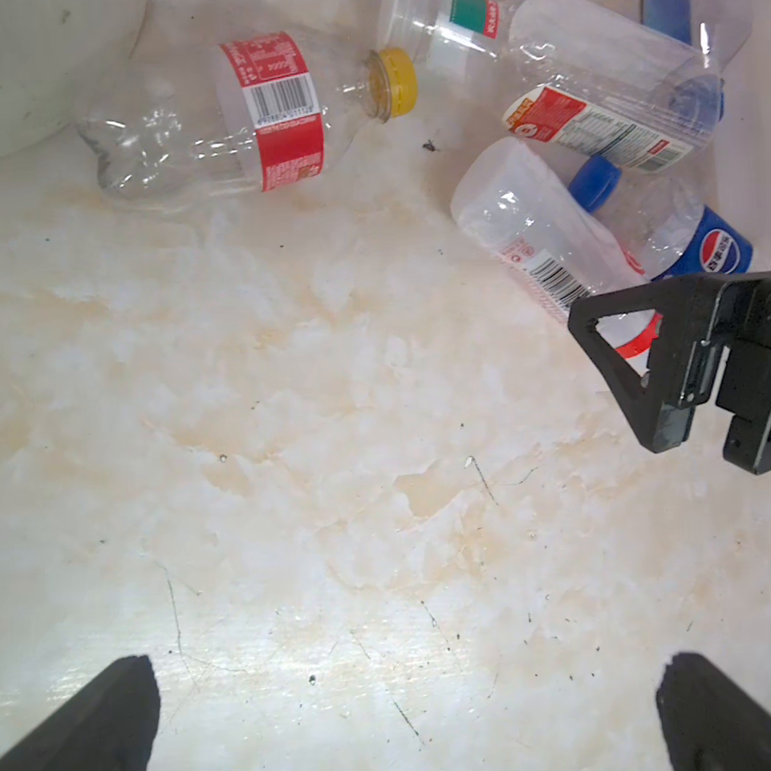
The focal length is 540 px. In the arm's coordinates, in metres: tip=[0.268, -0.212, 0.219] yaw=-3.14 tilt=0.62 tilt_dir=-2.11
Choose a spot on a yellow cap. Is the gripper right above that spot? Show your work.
Yellow cap: at (392, 57)
Going straight down, the gripper lands at: (264, 506)
Offset right in the picture ≈ 0.055 m
Offset up in the picture ≈ 0.216 m
Picture right, in the arm's axes = (cos(yaw), sin(yaw)) = (cos(-3.14), sin(-3.14)) = (-1.000, -0.002)
Picture up, in the arm's axes = (-sin(yaw), cos(yaw)) = (0.002, -1.000)
Move = offset right × picture right + offset up × picture up = 0.055 × (-1.000, -0.002) + 0.216 × (0.002, -1.000) = (-0.055, -0.216) m
Goal = tip + move = (0.268, -0.212) + (-0.055, -0.216) = (0.213, -0.428) m
Length of the move = √((-0.055)² + (-0.216)²) = 0.223 m
Lined up (within 0.02 m)? 0.223 ≥ 0.02, so no
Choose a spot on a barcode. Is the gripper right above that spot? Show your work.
Barcode: at (280, 100)
Going straight down, the gripper lands at: (264, 506)
Offset right in the picture ≈ -0.003 m
Offset up in the picture ≈ 0.175 m
Picture right, in the arm's axes = (cos(yaw), sin(yaw)) = (cos(-3.14), sin(-3.14)) = (-1.000, -0.002)
Picture up, in the arm's axes = (-sin(yaw), cos(yaw)) = (0.002, -1.000)
Move = offset right × picture right + offset up × picture up = -0.003 × (-1.000, -0.002) + 0.175 × (0.002, -1.000) = (0.003, -0.175) m
Goal = tip + move = (0.268, -0.212) + (0.003, -0.175) = (0.271, -0.387) m
Length of the move = √(0.003² + (-0.175)²) = 0.175 m
Lined up (within 0.02 m)? 0.175 ≥ 0.02, so no
